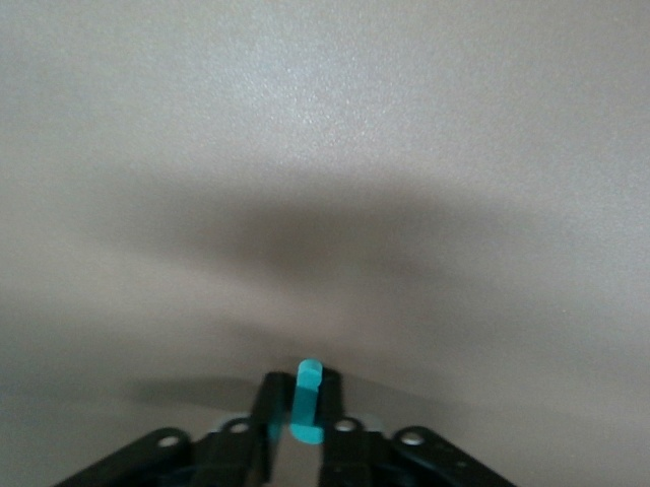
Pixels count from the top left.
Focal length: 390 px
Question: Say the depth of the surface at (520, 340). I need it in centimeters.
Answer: 15.1 cm from the camera.

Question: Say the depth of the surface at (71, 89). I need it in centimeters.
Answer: 13.2 cm from the camera.

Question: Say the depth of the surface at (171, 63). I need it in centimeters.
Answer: 13.0 cm from the camera.

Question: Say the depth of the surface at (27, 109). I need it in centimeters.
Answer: 13.3 cm from the camera.

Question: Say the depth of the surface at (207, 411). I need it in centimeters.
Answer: 15.8 cm from the camera.

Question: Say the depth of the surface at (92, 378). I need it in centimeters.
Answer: 15.5 cm from the camera.

